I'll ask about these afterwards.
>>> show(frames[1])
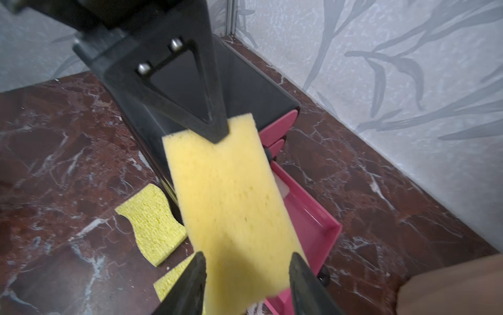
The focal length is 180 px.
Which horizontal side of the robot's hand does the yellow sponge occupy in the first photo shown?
Left.

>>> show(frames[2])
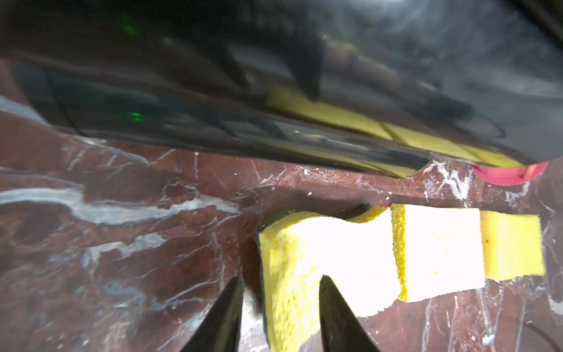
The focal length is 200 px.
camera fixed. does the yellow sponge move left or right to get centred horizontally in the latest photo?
Left.

